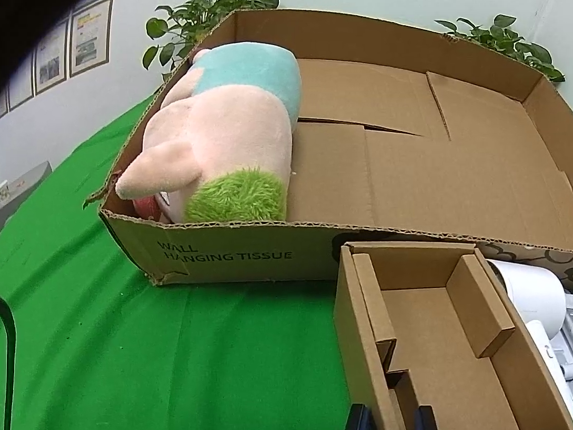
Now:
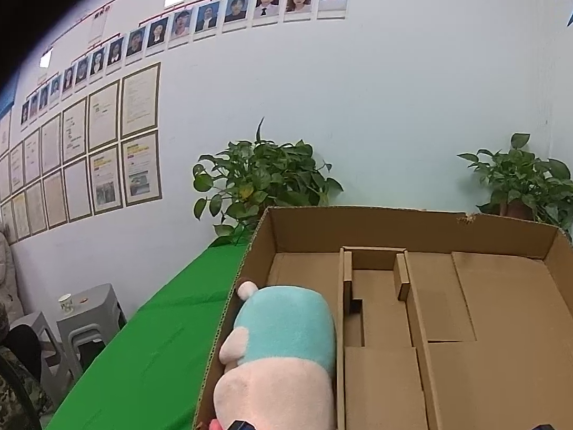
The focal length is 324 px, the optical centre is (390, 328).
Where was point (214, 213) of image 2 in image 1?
[164, 62]
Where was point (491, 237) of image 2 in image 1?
[471, 65]
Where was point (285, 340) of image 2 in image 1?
[244, 72]
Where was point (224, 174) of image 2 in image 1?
[181, 24]
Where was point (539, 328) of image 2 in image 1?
[517, 151]
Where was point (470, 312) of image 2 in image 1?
[444, 118]
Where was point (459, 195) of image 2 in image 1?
hidden
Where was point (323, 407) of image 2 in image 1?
[280, 135]
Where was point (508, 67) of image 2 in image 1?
out of view
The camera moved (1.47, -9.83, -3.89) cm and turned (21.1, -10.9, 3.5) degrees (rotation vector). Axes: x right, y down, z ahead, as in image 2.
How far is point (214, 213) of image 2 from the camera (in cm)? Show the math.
Match in image 1: (164, 62)
Lens distortion: too large to triangulate
Depth ≈ 86.4 cm
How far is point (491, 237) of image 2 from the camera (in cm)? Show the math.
Match in image 1: (471, 65)
Lens distortion: too large to triangulate
Depth ≈ 44.9 cm
